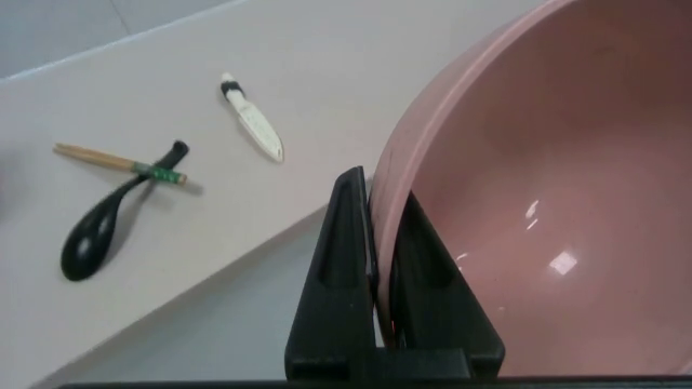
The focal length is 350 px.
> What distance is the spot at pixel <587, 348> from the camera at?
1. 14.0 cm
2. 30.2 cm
1
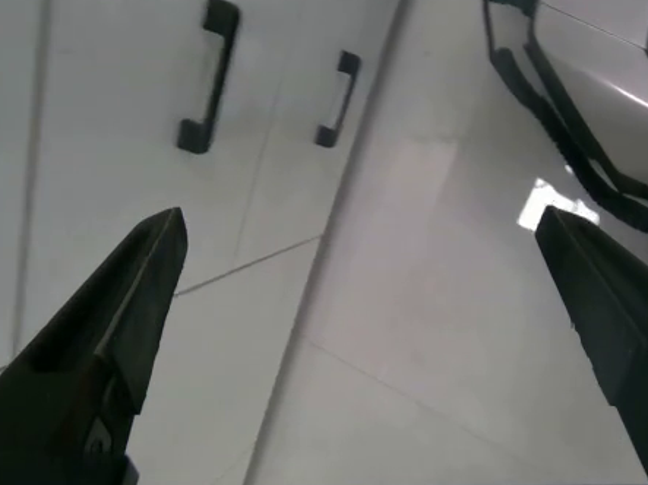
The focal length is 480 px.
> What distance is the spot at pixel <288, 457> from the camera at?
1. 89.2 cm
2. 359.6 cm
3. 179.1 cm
1
